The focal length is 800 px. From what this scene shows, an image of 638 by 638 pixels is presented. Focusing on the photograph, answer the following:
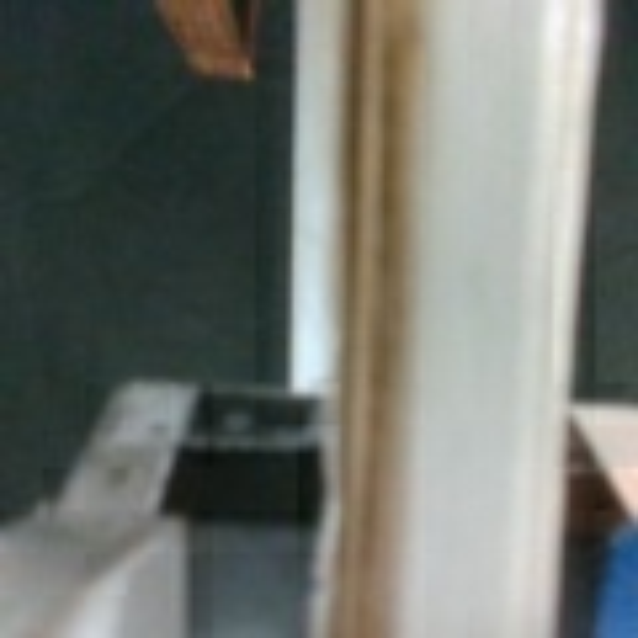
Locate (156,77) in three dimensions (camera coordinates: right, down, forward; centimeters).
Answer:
(-10.9, -15.5, 47.2)

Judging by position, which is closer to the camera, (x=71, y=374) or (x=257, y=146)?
(x=257, y=146)

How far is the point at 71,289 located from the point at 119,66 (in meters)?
0.144

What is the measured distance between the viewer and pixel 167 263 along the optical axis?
0.500m

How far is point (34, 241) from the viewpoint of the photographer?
52.4 cm

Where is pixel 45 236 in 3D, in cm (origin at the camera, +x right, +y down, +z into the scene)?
(-19.2, -6.9, 52.1)

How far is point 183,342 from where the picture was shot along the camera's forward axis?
1.677 ft

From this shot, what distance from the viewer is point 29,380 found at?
1.818 feet

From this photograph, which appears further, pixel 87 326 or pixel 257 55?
pixel 87 326

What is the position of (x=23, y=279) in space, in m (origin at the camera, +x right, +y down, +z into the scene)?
(-0.211, -0.043, 0.533)

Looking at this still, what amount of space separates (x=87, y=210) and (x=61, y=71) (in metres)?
0.082

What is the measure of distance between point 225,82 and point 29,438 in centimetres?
28.6

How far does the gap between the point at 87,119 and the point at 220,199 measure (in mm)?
96

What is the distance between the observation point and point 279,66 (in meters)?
0.449

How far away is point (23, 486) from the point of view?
0.583 metres

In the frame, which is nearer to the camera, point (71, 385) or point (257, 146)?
point (257, 146)

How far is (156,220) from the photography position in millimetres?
495

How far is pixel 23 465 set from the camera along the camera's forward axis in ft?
1.892

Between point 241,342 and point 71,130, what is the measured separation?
16.5 centimetres

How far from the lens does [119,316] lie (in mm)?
520

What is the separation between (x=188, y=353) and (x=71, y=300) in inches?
3.42
